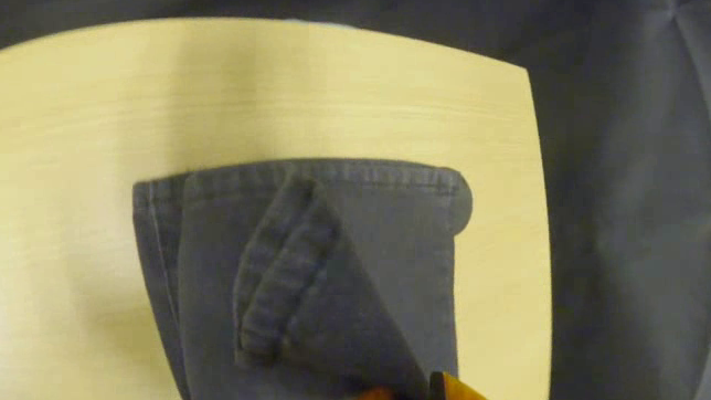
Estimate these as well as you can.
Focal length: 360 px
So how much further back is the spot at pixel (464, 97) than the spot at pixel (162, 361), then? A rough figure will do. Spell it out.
thirteen centimetres

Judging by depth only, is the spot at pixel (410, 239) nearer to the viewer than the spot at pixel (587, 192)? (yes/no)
yes

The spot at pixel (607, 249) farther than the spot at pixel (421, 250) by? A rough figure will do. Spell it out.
twenty-one centimetres

